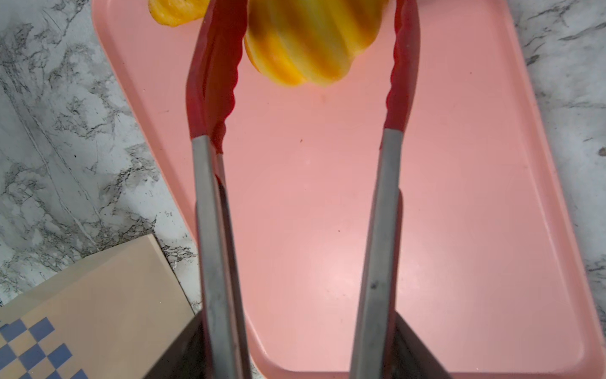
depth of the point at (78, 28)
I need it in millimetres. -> 256 mm.
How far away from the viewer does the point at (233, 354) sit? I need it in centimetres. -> 7.6 cm.
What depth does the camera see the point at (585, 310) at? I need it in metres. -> 0.173 m.
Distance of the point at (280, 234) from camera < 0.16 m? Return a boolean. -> False
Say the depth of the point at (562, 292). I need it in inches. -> 7.0 in.
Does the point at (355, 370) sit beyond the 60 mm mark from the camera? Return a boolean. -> True
